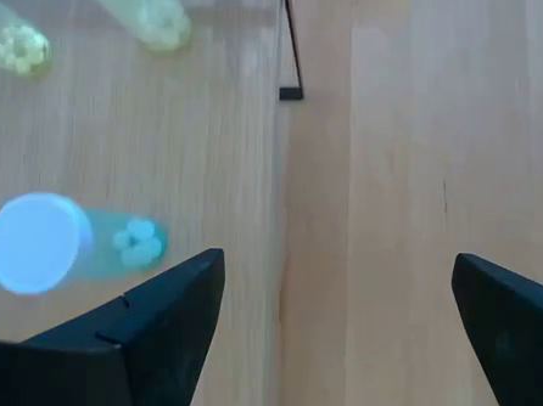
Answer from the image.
depth to the green medicine bottle at (46,240):
111 millimeters
EE-frame vertical error the green medicine bottle at (46,240):
7 millimeters up
